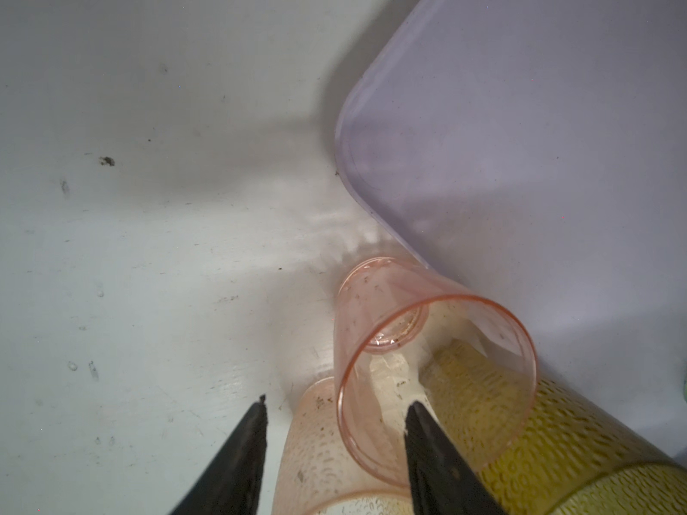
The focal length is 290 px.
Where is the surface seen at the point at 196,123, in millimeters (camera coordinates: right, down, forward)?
(-71, -60, 136)

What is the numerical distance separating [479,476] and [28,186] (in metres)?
0.233

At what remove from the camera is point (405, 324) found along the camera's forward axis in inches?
7.08

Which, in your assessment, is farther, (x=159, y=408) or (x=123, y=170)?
(x=159, y=408)

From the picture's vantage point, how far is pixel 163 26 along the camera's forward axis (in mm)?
124

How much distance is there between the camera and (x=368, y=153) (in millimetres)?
149

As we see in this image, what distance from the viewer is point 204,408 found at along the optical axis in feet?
0.577

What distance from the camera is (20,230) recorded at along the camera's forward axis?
0.136 metres

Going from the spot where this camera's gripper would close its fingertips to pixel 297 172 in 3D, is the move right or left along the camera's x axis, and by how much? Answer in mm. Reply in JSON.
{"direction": "left", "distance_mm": 21}

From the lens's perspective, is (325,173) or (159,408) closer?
(325,173)

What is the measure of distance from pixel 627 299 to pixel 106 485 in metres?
0.354

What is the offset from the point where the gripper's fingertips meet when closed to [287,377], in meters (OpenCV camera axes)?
(-0.031, 0.020, 0.084)

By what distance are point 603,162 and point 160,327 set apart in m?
0.265

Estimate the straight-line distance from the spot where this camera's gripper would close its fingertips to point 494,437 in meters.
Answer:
0.068

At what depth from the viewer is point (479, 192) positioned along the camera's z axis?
0.163 metres

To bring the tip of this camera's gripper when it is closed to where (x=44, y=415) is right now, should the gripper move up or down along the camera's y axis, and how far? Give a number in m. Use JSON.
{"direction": "down", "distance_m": 0.035}

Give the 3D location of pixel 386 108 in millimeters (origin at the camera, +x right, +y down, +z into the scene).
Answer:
(21, -70, 145)

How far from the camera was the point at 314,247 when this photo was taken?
0.525 ft

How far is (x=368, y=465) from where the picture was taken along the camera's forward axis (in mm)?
113

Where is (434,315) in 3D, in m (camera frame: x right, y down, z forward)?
(0.056, 0.033, 0.181)

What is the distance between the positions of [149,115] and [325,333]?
13.9 cm

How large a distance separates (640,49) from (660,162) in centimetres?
6.1

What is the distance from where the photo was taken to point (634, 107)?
164 mm

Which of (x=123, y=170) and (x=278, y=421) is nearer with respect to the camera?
(x=123, y=170)
